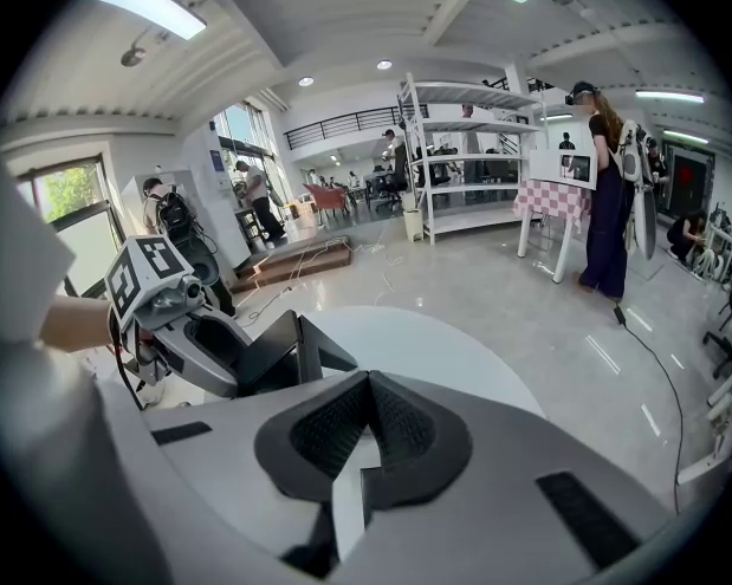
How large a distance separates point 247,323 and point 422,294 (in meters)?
1.633

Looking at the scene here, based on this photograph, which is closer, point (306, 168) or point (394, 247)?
point (394, 247)

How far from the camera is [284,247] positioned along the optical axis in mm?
2641

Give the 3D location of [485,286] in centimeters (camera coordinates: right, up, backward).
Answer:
(93.7, 4.5, -124.1)

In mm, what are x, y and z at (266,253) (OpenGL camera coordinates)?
(-1600, 624, -2636)

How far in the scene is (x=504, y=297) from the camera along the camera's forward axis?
1.092 meters

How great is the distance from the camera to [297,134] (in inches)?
149.90

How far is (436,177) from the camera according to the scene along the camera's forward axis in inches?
119.37

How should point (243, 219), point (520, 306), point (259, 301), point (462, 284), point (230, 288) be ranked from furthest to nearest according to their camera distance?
1. point (243, 219)
2. point (230, 288)
3. point (259, 301)
4. point (462, 284)
5. point (520, 306)

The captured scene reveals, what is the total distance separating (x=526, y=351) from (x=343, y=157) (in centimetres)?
565.3

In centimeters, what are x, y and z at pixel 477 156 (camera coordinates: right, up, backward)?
(124.2, 153.3, -150.7)

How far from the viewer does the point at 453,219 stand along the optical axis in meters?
2.164

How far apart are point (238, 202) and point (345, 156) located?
122.97 inches

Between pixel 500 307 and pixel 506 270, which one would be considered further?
pixel 506 270

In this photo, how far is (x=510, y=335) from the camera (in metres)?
0.848

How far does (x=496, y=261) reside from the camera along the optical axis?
4.844 feet

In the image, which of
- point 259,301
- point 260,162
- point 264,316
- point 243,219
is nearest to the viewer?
point 264,316

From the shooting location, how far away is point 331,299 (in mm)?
1569

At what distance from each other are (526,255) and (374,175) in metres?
3.059

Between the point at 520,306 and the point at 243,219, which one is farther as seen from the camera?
the point at 243,219

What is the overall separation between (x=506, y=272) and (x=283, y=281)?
2.416m

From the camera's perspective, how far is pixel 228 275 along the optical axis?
2203mm

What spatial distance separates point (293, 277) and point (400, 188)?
2.415m
